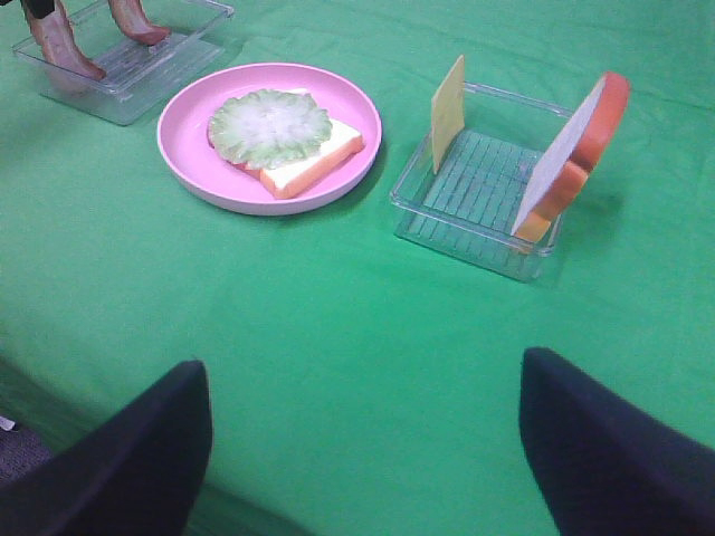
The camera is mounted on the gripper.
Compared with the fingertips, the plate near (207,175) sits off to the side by 128 mm to the left.
